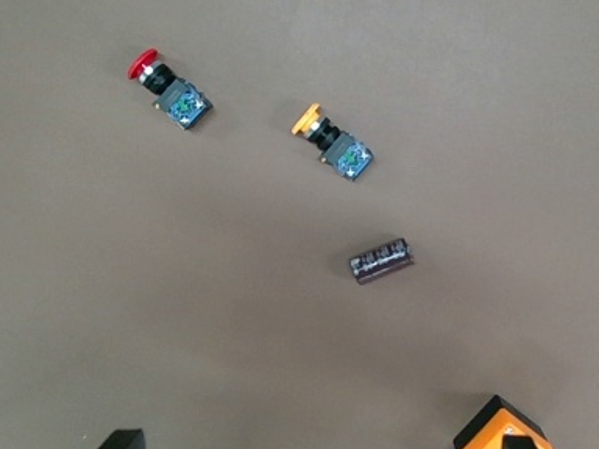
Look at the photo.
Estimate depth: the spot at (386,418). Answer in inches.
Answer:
about 26.3 in
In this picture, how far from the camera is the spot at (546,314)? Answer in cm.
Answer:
about 62.1 cm
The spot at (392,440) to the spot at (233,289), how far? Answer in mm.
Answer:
about 247 mm
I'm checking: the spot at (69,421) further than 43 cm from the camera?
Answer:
yes
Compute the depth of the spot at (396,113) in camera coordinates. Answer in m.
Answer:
about 0.600 m
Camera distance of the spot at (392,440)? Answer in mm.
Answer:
about 671 mm
